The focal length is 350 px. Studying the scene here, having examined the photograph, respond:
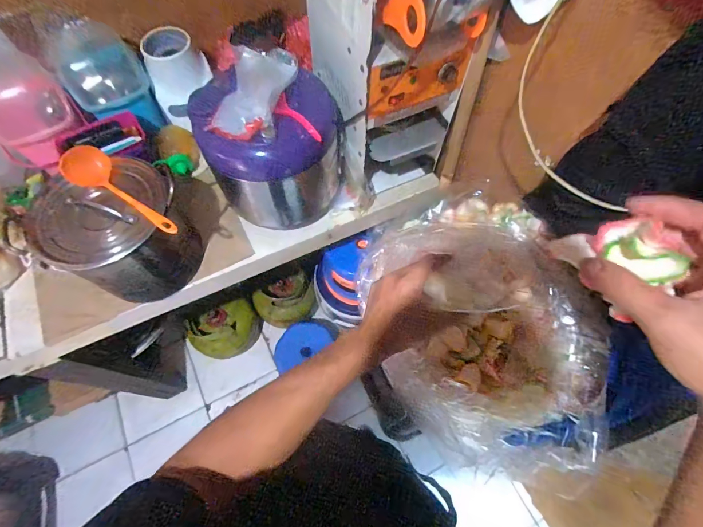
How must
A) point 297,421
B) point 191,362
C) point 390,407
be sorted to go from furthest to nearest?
point 191,362 > point 390,407 > point 297,421

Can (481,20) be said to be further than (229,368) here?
No

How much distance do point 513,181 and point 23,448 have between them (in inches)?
70.41

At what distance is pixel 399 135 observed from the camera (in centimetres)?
73.5

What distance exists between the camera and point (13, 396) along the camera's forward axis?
112.3 centimetres

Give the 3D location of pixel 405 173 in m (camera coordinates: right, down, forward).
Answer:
(0.136, -0.227, 0.881)

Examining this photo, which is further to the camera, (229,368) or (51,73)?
(229,368)

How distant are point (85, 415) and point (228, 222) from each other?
1065 mm

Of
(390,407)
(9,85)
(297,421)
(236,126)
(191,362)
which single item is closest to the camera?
(297,421)

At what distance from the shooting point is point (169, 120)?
869 millimetres

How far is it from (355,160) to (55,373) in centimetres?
124.4

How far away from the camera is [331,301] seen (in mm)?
1332

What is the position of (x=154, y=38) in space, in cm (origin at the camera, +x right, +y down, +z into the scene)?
(-44.9, -51.3, 79.1)

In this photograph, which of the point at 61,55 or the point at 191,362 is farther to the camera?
the point at 191,362

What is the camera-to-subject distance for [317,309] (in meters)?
1.435

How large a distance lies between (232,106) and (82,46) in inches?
17.99

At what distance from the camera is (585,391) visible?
0.463 meters

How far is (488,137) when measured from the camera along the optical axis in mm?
712

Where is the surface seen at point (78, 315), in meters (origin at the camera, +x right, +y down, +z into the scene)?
(-0.584, 0.112, 0.743)

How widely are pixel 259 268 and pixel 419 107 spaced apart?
48.6 centimetres

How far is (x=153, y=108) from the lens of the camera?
84.5 centimetres

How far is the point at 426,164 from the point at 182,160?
596 mm

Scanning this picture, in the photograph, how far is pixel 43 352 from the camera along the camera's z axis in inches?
27.34
